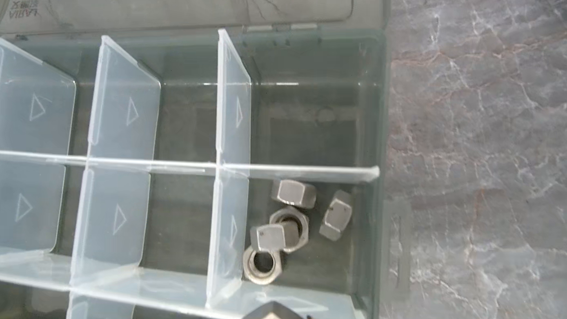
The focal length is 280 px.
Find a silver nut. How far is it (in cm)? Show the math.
Location: (295, 193)
Edge pixels: (272, 187), (315, 198)
Size in the image = √((315 − 272)² + (198 − 187)²) = 44 px
Actual size ≈ 2.5 cm
Distance from the camera = focal length × actual size ÷ size in the image = 280 × 2.5 ÷ 44 = 15.9 cm
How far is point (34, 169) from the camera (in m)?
0.19
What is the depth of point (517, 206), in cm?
15.8
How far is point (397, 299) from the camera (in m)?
0.17
